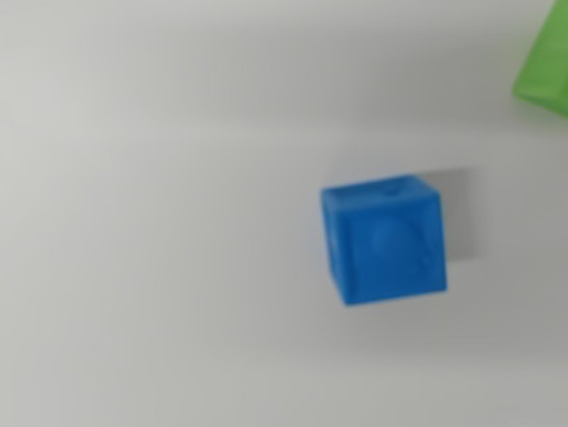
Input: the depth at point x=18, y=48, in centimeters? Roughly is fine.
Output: 37 centimeters
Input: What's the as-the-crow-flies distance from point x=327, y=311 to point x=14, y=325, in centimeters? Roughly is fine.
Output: 19 centimeters
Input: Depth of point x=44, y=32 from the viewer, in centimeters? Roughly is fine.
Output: 37 centimeters
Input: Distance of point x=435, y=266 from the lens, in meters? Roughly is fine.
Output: 0.36 meters
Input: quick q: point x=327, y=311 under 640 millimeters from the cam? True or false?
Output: true
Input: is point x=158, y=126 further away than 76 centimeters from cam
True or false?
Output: false
